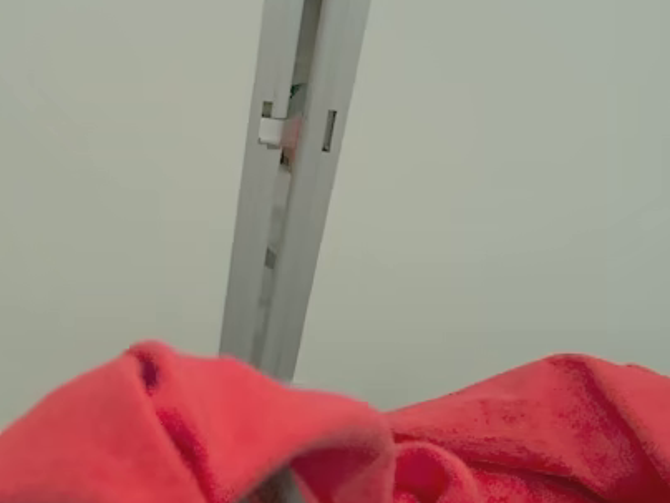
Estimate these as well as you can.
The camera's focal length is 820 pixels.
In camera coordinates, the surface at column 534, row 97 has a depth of 80.7cm.
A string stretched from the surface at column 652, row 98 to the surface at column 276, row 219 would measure 35.6cm.
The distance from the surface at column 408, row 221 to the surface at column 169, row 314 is 24.0cm.
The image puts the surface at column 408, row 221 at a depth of 81.1cm.
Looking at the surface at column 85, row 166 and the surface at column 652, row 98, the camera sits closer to the surface at column 85, row 166.
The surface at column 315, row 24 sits 74.6cm from the camera.
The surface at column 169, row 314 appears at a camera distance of 76.9cm.
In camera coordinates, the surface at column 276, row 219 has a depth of 78.7cm.
